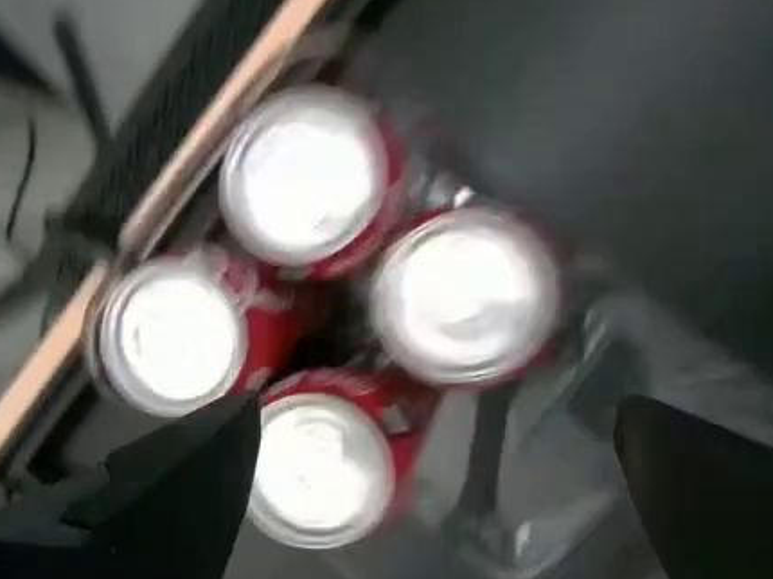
**What's the left-right and up-down distance between where the gripper is pointing and the red cola can at (464, 292) in mm? Use a full sentence.**
The lateral and vertical move bringing the gripper in line with the red cola can at (464, 292) is 12 mm right and 4 mm up.

**Would the red cola can at (464, 292) remain out ahead of the end effector after it moves 30 mm forward? (Y/N)**
Y

